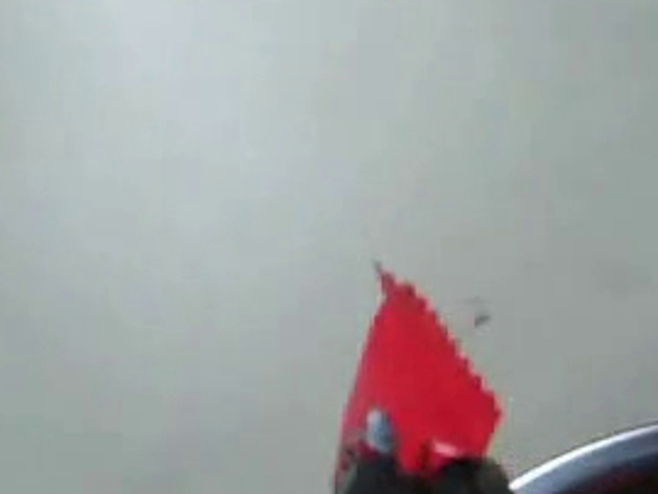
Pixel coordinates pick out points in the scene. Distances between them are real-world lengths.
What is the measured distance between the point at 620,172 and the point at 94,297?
0.156m

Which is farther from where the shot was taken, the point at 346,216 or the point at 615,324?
the point at 346,216

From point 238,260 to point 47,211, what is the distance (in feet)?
0.214

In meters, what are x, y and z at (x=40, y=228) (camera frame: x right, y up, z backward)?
(-0.086, 0.006, -0.372)

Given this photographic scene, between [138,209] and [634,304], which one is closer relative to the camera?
[634,304]

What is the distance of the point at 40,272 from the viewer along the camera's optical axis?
0.367 metres

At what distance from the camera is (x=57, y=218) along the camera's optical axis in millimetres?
371

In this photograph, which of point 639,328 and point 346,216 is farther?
point 346,216

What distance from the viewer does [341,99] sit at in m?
0.352

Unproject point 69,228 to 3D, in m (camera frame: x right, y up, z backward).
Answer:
(-0.077, 0.006, -0.368)

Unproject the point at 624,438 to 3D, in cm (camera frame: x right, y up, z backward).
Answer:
(6.6, -4.3, -26.5)

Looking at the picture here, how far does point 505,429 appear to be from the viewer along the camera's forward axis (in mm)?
310

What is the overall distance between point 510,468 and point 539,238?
6.2 centimetres

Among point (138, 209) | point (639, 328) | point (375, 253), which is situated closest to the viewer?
point (639, 328)

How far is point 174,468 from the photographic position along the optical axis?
33.7cm

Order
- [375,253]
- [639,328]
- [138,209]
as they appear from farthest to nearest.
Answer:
[138,209], [375,253], [639,328]

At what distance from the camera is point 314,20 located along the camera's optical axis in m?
0.363

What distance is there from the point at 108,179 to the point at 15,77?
0.169ft

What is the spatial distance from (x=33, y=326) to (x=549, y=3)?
0.177 meters

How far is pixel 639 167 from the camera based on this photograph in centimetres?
31.8

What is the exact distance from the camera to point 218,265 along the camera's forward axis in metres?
0.350

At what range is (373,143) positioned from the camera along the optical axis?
34.5 cm

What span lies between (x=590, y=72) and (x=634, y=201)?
40mm
